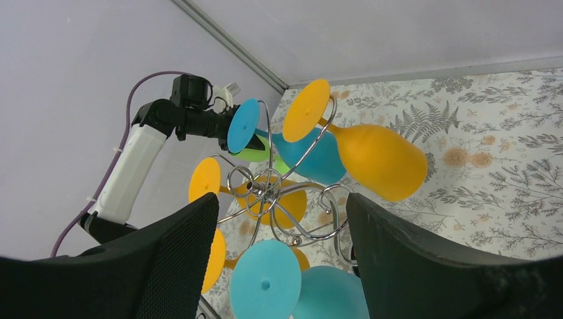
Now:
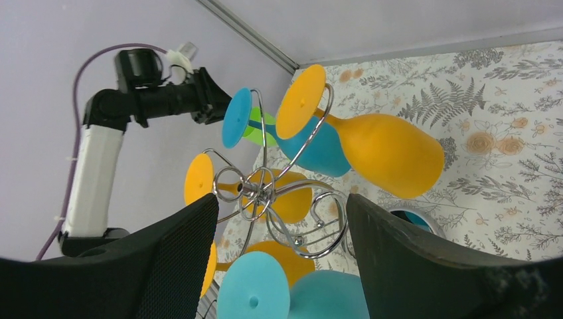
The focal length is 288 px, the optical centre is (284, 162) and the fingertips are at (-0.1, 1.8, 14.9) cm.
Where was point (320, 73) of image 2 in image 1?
[325, 85]
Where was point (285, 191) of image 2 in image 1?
[288, 191]
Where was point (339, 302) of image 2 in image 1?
[339, 293]
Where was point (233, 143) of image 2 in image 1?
[239, 149]
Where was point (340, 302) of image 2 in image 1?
[341, 296]
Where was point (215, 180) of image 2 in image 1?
[228, 178]
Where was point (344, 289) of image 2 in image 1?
[344, 285]
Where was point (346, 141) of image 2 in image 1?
[344, 147]
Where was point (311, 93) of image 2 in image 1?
[316, 103]
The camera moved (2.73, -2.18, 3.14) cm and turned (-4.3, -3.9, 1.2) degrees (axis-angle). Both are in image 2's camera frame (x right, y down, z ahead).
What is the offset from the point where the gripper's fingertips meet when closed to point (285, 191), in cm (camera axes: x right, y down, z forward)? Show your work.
In image 1: (288, 191)
Lens distortion: small
Without the rotation = (288, 191) rotated by (4.3, 3.9, -1.2) degrees = (308, 169)
Disparity in x = 308 - 285 = 23 px
Pixels from centre = 308 - 284 = 24 px
Depth = (focal length · move right - pixels from centre · move ahead) / disparity = (288 · 2.73 - 24 · 3.14) / 23 = (786.24 - 75.36) / 23 = 710.88 / 23 = 30.9 cm
Right of the camera = (x - centre x) · depth / focal length = (285 - 284) · 30.9 / 288 = 0.1 cm
Down from the camera = (y - centre y) · depth / focal length = (191 - 162) · 30.9 / 288 = 3.1 cm
From the fingertips = (right, down, depth) - fingertips = (0.1, 3.1, 30.9) - (-0.1, 1.8, 14.9) = (0.2, 1.3, 16.0) cm
Would closing now pinch that exact spot? no
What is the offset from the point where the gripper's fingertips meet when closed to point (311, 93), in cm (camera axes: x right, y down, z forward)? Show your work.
In image 1: (316, 103)
Lens distortion: small
Without the rotation = (316, 103) rotated by (4.3, 3.9, -1.2) degrees = (335, 78)
Disparity in x = 335 - 311 = 24 px
Pixels from centre = 335 - 284 = 51 px
Depth = (focal length · move right - pixels from centre · move ahead) / disparity = (288 · 2.73 - 51 · 3.14) / 24 = (786.24 - 160.14) / 24 = 626.1 / 24 = 26.1 cm
Right of the camera = (x - centre x) · depth / focal length = (311 - 284) · 26.1 / 288 = 2.4 cm
Down from the camera = (y - centre y) · depth / focal length = (93 - 162) · 26.1 / 288 = -6.3 cm
From the fingertips = (right, down, depth) - fingertips = (2.4, -6.3, 26.1) - (-0.1, 1.8, 14.9) = (2.5, -8.1, 11.2) cm
Would closing now pinch that exact spot? no
